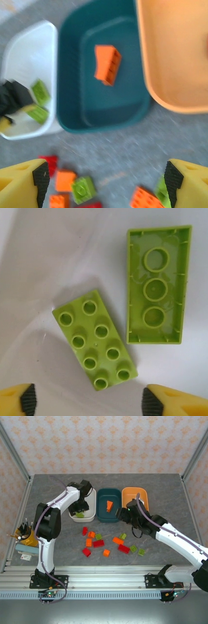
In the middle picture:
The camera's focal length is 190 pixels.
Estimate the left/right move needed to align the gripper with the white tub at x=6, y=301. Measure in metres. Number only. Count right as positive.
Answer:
-0.059
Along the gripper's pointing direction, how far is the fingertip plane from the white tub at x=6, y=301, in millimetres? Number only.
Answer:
57
